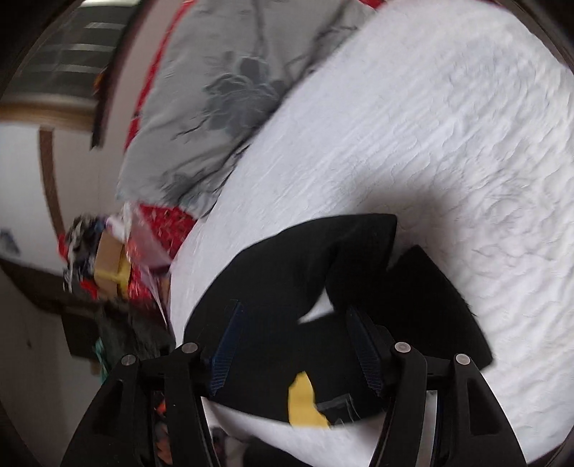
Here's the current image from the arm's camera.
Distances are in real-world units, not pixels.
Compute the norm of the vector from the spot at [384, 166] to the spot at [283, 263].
14.4 cm.
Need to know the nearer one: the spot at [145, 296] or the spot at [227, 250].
The spot at [227, 250].
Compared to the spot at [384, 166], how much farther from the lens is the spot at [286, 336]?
4.8 cm.
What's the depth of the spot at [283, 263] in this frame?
24.2 cm.
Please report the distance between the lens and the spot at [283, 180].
28.1 cm.
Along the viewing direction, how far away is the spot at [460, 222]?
11.9 cm.
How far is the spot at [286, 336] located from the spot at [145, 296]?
106.0 cm.
